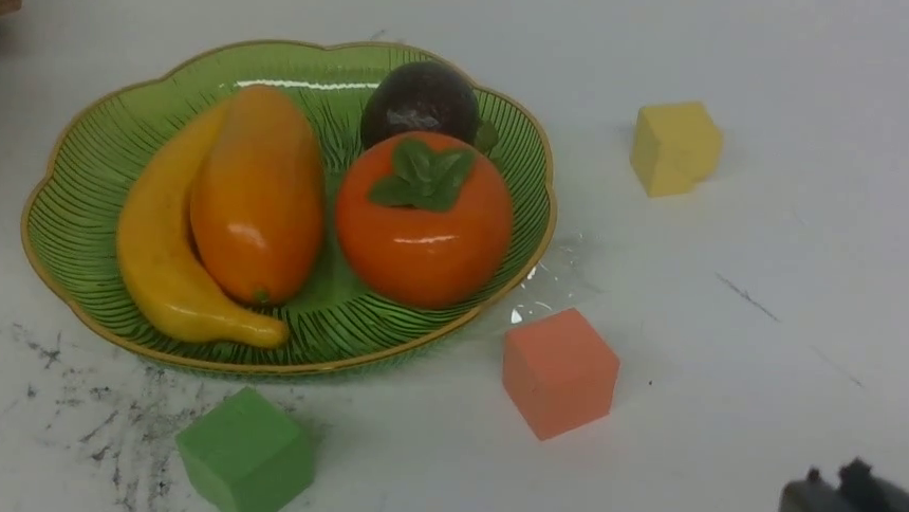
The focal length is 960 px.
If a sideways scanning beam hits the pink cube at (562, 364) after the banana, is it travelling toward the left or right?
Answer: right
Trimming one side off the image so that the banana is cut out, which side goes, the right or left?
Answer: left
